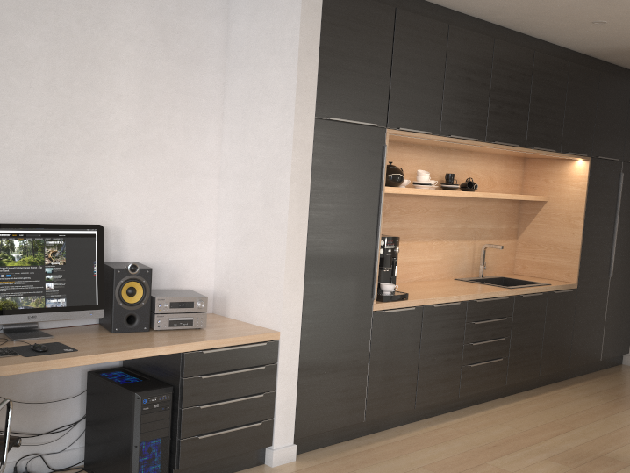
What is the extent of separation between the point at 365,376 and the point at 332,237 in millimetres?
934

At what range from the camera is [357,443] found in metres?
4.68

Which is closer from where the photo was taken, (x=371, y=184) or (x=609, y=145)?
(x=371, y=184)

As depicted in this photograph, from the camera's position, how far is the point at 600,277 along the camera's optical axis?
684 centimetres

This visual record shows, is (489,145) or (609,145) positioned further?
(609,145)

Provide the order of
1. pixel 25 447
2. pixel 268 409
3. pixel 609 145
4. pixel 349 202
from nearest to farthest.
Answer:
pixel 25 447 → pixel 268 409 → pixel 349 202 → pixel 609 145

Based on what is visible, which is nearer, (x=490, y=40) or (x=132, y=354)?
(x=132, y=354)

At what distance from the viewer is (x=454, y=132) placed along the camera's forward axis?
5.09 meters

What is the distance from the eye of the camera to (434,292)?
17.7 ft

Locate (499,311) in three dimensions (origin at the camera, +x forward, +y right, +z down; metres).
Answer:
(5.71, 1.35, 0.55)

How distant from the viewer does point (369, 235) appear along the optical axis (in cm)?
460

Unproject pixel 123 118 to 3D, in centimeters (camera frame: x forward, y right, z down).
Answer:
(404, -99, -61)

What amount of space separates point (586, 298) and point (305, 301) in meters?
3.39

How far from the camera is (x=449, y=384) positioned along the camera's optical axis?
17.6ft

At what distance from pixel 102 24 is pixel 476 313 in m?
3.15

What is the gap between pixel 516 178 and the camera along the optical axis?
680 cm

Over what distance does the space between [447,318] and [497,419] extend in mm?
810

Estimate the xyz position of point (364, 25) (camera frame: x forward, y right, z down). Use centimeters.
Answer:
(439, 28, -117)

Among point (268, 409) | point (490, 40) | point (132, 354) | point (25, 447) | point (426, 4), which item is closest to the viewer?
point (132, 354)

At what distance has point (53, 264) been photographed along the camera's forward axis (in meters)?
3.67

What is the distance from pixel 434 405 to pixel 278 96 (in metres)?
2.46

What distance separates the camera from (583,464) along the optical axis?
459cm

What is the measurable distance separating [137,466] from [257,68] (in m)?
2.17
